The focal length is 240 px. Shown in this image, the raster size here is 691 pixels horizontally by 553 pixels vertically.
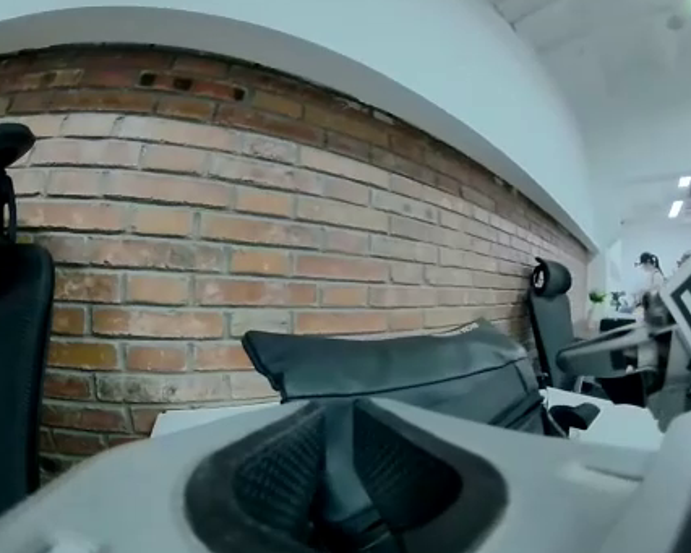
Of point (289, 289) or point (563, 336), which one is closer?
point (289, 289)

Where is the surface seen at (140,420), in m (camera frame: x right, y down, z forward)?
(-0.360, 0.252, 0.312)

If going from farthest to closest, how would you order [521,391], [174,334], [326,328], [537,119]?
[537,119] > [326,328] > [174,334] > [521,391]

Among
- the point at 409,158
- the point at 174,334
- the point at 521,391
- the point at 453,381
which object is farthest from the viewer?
the point at 409,158

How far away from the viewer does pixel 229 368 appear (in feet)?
1.311

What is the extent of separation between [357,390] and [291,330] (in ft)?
1.129

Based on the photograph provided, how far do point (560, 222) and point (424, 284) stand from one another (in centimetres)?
127.6

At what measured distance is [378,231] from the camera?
57.0 cm

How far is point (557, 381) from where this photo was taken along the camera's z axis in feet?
2.490

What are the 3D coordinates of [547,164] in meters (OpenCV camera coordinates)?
(0.907, -0.509, 0.869)

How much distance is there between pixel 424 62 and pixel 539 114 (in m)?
0.921

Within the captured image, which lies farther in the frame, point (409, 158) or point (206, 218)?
point (409, 158)

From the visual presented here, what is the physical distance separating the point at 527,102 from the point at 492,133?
576 millimetres

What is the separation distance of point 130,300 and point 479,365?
49.5cm

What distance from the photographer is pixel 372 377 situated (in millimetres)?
147

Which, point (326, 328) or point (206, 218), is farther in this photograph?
point (326, 328)

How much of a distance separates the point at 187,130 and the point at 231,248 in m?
0.244

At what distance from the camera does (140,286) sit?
1.095 feet

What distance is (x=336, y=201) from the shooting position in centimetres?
51.9

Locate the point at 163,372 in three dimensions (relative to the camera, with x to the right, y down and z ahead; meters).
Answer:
(-0.312, 0.163, 0.343)

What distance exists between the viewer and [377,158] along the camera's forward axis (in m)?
0.577

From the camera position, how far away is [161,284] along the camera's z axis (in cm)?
35.2

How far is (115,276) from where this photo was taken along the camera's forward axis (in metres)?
0.314
